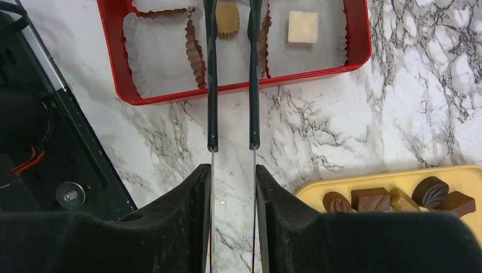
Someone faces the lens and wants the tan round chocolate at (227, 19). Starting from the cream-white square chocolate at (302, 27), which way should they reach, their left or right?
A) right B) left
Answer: A
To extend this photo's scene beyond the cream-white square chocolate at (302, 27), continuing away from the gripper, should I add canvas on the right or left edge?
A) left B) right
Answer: B
